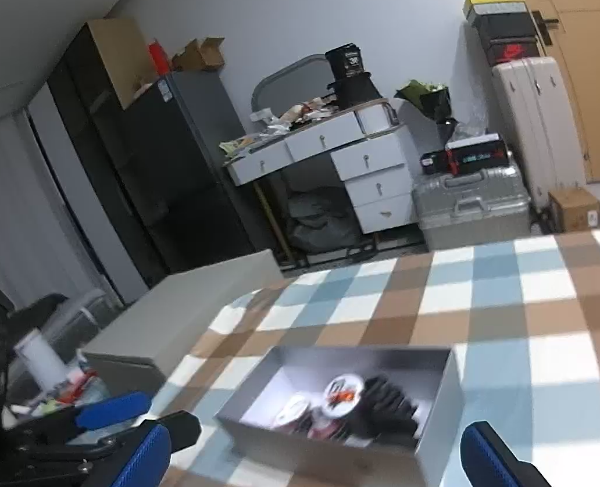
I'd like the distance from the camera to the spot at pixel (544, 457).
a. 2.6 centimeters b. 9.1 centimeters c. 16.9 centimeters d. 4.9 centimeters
c

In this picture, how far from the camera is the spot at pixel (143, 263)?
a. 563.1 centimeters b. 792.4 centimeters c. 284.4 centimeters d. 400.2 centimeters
c

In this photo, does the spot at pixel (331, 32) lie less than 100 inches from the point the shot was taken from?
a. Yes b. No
a

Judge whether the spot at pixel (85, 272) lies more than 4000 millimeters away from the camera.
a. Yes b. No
b

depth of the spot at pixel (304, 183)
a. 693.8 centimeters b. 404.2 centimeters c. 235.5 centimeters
c

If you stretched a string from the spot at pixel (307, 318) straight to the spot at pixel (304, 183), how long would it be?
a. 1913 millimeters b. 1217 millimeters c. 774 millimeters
a

